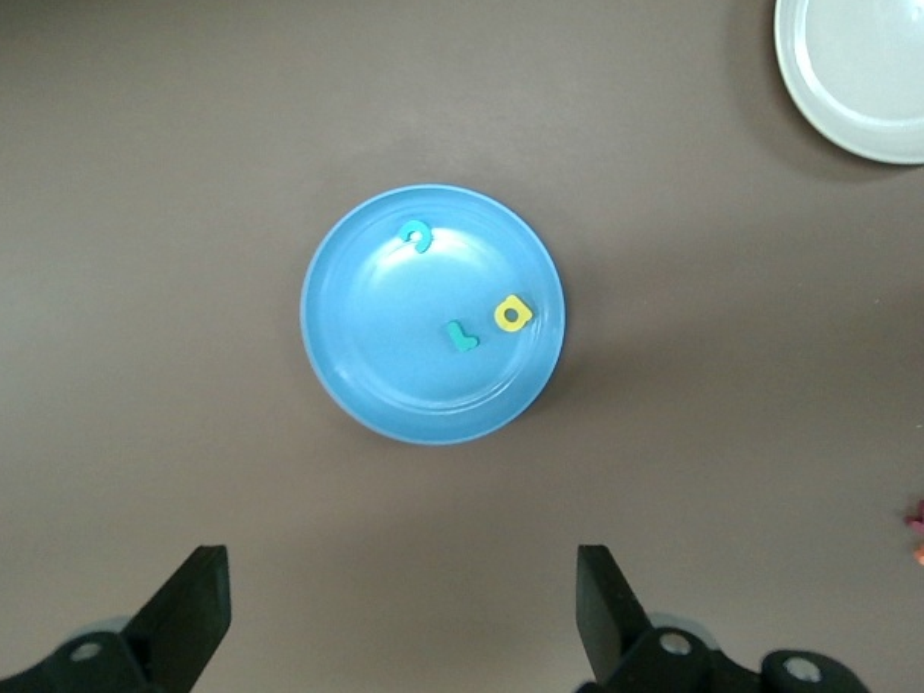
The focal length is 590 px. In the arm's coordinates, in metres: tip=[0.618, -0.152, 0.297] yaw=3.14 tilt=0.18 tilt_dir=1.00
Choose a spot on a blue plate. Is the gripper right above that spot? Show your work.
Blue plate: at (432, 312)
Where the gripper would land: (467, 320)
Offset right in the image ≈ -0.027 m
Offset up in the image ≈ 0.007 m
Image right, in the arm's axes = (cos(yaw), sin(yaw)) = (cos(3.14), sin(3.14)) = (-1.000, 0.002)
Image up, in the arm's axes = (-sin(yaw), cos(yaw)) = (-0.002, -1.000)
Move = offset right * image right + offset up * image up = -0.027 * (-1.000, 0.002) + 0.007 * (-0.002, -1.000) = (0.027, -0.007) m
Goal = tip + move = (0.618, -0.152) + (0.027, -0.007) = (0.645, -0.159) m
Length of the move = sqrt(0.027^2 + (-0.007)^2) = 0.028 m
Lined up (within 0.02 m)? 0.028 >= 0.02, so no
